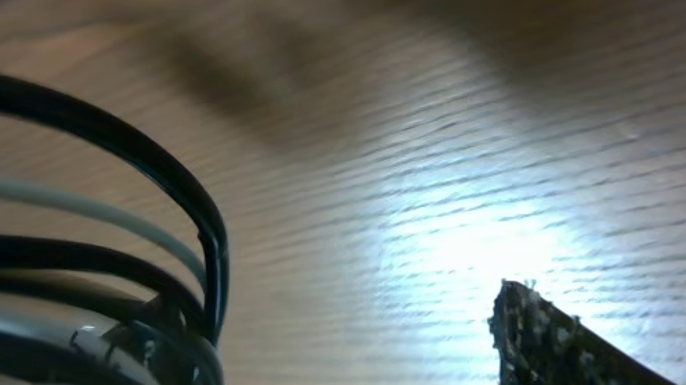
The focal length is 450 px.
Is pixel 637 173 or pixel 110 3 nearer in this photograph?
pixel 637 173

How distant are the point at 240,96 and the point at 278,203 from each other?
0.136 feet

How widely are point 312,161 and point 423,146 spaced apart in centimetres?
3.9

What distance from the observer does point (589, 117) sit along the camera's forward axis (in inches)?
4.91

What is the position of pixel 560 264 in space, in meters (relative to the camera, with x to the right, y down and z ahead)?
(0.067, 0.022, 0.143)

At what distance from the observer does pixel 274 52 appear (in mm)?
146

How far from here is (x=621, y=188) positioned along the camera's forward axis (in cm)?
12.9

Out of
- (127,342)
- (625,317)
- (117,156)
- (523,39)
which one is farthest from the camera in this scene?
(117,156)

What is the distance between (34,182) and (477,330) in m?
0.20

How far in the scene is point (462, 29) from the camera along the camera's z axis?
0.414 ft

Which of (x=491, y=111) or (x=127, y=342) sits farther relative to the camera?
(x=491, y=111)

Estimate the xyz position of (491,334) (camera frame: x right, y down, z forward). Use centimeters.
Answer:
(5.2, 4.9, 16.0)

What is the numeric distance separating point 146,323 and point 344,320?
0.344 feet

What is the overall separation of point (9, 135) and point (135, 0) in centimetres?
10.2

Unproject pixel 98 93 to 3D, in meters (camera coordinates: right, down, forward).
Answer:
(-0.098, -0.040, 0.176)

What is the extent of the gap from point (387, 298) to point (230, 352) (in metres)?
0.09

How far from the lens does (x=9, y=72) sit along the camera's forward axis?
0.19 m

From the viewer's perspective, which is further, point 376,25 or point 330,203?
point 330,203

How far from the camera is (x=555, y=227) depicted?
13.9 centimetres

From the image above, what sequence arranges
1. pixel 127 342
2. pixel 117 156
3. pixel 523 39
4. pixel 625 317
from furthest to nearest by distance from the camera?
pixel 117 156 > pixel 625 317 > pixel 523 39 > pixel 127 342

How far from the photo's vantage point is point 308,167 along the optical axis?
0.519 ft

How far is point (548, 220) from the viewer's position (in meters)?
0.14

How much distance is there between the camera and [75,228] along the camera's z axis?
8.26 inches
